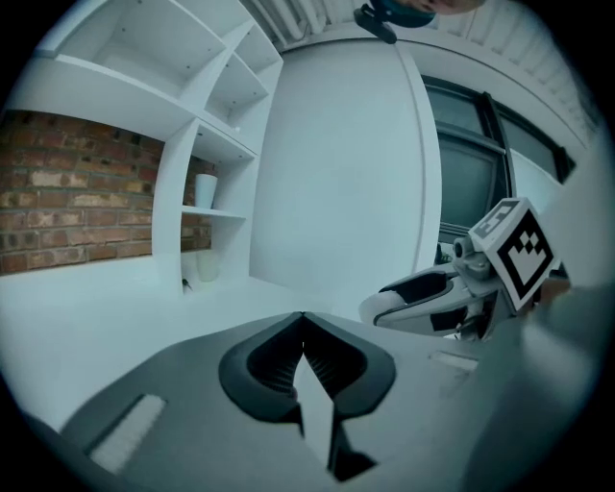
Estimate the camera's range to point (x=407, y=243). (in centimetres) About 66.7 cm.
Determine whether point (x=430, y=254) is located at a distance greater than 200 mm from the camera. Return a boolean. True
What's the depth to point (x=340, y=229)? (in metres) About 0.768 m.
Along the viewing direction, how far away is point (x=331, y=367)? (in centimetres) About 6.8 cm.
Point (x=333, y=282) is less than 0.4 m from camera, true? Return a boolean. False
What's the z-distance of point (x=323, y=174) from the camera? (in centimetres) About 77.5 cm.
